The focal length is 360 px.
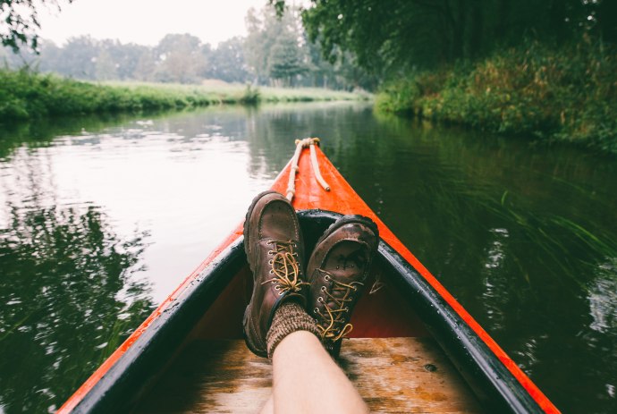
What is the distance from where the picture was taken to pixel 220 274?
1.37 m

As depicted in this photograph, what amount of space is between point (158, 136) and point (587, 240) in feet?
30.3

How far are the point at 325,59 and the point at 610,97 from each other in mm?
11089

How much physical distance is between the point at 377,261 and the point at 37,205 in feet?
13.0

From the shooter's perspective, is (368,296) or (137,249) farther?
(137,249)

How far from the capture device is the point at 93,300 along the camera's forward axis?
218cm

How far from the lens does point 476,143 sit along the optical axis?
25.0 ft

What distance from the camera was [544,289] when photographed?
2.37 meters

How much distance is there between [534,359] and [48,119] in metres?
15.6

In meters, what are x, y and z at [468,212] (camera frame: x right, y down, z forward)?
(1.68, 0.06, 3.76)

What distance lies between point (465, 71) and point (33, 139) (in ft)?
38.7

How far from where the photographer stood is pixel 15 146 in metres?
7.10

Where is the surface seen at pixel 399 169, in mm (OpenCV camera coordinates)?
(1437, -595, 5656)

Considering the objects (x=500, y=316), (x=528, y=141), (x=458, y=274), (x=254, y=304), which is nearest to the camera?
(x=254, y=304)

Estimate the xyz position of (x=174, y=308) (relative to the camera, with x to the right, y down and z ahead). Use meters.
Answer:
(-0.41, 0.32, 1.10)

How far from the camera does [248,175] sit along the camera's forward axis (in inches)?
210

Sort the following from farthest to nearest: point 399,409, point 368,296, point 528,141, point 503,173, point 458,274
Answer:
point 528,141, point 503,173, point 458,274, point 368,296, point 399,409

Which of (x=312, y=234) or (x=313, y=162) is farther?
(x=313, y=162)

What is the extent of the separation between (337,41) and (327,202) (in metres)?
14.9

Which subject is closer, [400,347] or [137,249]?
[400,347]

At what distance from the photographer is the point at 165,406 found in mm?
1083

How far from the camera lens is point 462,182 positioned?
4.85 metres

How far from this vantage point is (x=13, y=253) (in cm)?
276
